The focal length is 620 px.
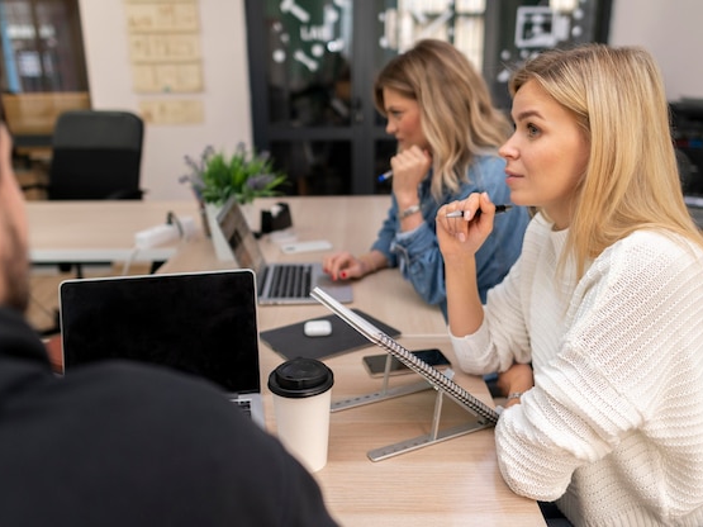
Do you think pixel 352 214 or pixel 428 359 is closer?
pixel 428 359

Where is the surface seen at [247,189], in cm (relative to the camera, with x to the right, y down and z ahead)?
(-32, -23, 193)

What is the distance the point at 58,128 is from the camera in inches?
122

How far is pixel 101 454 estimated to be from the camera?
378 mm

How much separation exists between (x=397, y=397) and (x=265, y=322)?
463 mm

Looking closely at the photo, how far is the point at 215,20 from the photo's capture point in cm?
385

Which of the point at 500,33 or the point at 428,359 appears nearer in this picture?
the point at 428,359

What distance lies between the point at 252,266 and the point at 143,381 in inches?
52.5

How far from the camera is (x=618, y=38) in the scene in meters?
3.99

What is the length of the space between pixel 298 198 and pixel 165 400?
94.8 inches

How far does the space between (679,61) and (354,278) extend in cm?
276

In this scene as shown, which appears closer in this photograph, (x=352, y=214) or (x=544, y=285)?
(x=544, y=285)

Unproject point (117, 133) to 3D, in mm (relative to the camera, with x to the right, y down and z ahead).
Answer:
(-1149, -637, 3050)

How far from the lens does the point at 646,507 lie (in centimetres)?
100

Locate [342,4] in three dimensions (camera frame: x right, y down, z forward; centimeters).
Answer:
(-6, -162, 391)

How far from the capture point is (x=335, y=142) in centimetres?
423

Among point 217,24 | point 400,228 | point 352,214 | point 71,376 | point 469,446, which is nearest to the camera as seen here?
point 71,376

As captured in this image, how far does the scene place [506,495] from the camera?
2.88 ft

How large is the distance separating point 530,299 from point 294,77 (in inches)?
126

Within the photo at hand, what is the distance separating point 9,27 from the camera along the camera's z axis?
387 cm

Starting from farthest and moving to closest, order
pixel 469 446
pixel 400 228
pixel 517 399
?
pixel 400 228
pixel 517 399
pixel 469 446

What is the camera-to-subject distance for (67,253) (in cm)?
205

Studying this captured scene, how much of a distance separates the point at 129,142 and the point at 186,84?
1045 mm
